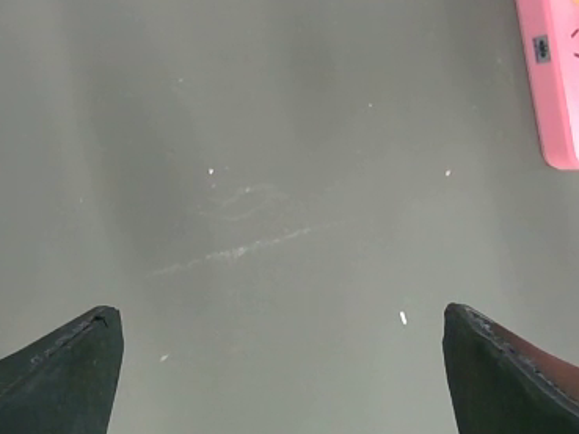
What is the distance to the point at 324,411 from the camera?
0.33 metres

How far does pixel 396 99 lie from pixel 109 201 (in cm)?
17.0

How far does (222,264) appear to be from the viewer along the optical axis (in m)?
0.30

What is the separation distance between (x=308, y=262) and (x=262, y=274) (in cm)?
2.7

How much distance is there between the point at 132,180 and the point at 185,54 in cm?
6.6

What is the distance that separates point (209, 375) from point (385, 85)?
0.603 ft

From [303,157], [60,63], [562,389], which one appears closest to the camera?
[562,389]

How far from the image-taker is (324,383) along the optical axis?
1.093ft

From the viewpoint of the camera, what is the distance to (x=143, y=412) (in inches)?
11.33

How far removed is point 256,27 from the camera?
310mm

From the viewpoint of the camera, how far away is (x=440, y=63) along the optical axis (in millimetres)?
363

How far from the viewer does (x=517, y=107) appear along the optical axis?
392 mm

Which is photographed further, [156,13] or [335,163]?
[335,163]

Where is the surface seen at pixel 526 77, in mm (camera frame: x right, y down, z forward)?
(150, -88, 394)

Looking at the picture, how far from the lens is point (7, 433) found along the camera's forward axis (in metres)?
0.09

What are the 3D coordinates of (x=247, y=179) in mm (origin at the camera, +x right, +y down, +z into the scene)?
(-21, -19, 309)

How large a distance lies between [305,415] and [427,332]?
0.299 feet

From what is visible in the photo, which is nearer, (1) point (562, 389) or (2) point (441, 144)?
(1) point (562, 389)

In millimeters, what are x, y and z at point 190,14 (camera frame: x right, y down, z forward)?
(-47, -96, 294)

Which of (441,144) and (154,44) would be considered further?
(441,144)

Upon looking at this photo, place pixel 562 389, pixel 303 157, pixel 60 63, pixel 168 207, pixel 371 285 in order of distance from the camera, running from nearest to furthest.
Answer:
1. pixel 562 389
2. pixel 60 63
3. pixel 168 207
4. pixel 303 157
5. pixel 371 285

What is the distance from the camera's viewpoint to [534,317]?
15.95 inches

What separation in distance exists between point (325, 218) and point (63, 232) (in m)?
0.13
